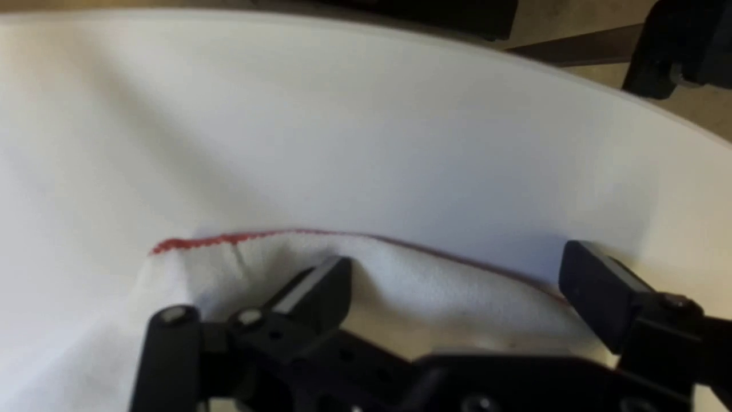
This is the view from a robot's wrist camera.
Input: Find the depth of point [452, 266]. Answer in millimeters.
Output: About 153 mm.
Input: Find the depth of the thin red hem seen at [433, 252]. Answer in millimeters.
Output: About 154 mm.
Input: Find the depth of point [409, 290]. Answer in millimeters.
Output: About 149 mm.
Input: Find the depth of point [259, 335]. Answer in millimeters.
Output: About 104 mm.
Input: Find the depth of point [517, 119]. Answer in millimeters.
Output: About 142 mm.
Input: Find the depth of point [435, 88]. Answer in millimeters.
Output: About 136 mm.
